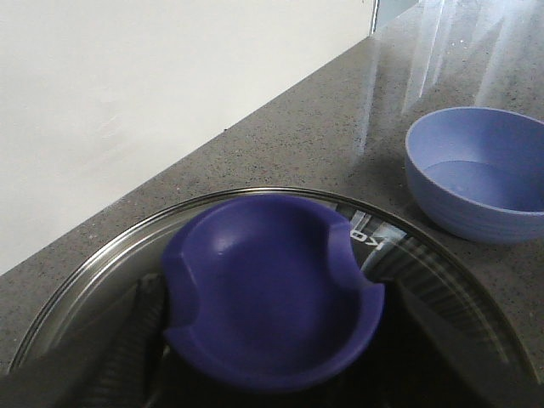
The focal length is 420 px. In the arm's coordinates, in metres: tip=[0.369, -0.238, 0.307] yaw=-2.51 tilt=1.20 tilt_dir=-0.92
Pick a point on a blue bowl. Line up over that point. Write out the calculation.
Blue bowl: at (272, 293)
Spot straight below the gripper: (271, 306)
Offset right in the image ≈ 0.000 m
Offset up in the image ≈ 0.001 m
Image right, in the arm's axes = (cos(yaw), sin(yaw)) = (cos(-2.51), sin(-2.51)) = (-0.807, -0.590)
Image up, in the arm's axes = (-sin(yaw), cos(yaw)) = (0.590, -0.807)
Move = offset right * image right + offset up * image up = 0.000 * (-0.807, -0.590) + 0.001 * (0.590, -0.807) = (0.001, -0.001) m
Target = tip + move = (0.369, -0.238) + (0.001, -0.001) = (0.370, -0.239) m
Length of the move = sqrt(0.001^2 + (-0.001)^2) = 0.001 m
Lined up to begin with (within 0.02 m)? 0.001 < 0.02, so yes
